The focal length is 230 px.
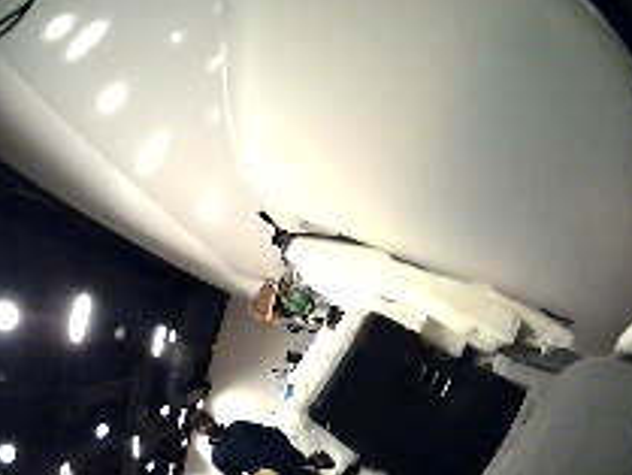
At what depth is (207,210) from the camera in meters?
1.409

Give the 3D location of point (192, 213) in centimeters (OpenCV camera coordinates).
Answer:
(-86.1, -19.6, 150.7)

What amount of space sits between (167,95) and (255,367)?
6068mm

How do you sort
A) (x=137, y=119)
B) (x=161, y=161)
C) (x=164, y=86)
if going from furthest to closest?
(x=161, y=161)
(x=137, y=119)
(x=164, y=86)

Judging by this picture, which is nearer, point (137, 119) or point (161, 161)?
point (137, 119)

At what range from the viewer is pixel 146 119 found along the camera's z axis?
0.720m

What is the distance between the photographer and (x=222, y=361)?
17.612 feet

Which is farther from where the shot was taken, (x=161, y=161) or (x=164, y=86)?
(x=161, y=161)

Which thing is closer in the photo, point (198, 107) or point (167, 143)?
point (198, 107)

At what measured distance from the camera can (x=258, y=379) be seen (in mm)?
5075

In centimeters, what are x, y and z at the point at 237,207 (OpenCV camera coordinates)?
(-44.2, -18.3, 128.9)

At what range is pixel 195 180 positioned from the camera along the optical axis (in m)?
1.092

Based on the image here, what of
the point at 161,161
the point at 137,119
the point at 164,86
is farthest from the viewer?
the point at 161,161

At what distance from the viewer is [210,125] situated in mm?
743

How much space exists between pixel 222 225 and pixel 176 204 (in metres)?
0.351

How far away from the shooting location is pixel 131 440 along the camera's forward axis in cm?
236.3

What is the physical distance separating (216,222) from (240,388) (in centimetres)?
542.6

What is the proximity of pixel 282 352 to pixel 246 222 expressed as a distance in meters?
4.887

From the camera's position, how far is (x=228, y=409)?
4742 millimetres

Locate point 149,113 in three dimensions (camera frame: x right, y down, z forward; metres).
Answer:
(-0.593, -0.495, 0.694)

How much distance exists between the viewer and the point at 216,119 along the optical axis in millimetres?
715

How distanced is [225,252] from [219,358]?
476.3 cm

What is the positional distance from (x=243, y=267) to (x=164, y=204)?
1.427 m
